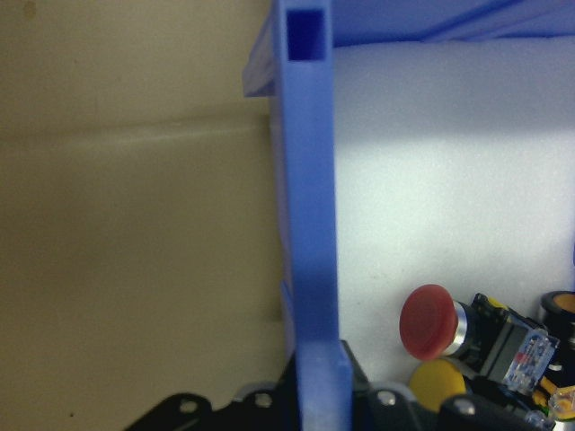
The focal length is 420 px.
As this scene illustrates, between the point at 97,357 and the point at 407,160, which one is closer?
the point at 407,160

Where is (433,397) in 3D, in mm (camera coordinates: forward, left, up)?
(224, -77, -99)

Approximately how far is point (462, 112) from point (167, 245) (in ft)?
0.649

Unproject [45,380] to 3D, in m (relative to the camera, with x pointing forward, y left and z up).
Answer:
(0.284, 0.169, -0.114)

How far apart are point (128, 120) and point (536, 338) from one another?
0.261 meters

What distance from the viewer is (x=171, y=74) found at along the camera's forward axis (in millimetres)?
255

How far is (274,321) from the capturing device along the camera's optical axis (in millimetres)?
291

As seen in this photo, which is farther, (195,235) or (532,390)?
(195,235)

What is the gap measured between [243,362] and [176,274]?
3.14 inches

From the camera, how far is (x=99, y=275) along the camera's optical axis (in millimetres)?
273

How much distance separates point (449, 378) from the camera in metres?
0.224

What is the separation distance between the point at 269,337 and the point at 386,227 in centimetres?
11.8

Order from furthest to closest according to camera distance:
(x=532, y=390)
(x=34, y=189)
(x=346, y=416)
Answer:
1. (x=34, y=189)
2. (x=532, y=390)
3. (x=346, y=416)

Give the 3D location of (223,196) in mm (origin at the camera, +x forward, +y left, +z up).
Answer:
(270, 44, 12)

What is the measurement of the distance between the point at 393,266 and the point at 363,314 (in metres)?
0.034

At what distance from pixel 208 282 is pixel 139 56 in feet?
0.490

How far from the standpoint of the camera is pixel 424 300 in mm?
236

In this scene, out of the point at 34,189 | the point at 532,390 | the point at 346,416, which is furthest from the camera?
the point at 34,189

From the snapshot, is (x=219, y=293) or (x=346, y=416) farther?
(x=219, y=293)

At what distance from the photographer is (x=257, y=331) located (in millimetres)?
292

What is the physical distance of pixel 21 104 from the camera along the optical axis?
250 mm

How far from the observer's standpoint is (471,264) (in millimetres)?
252

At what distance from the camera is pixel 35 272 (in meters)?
0.268
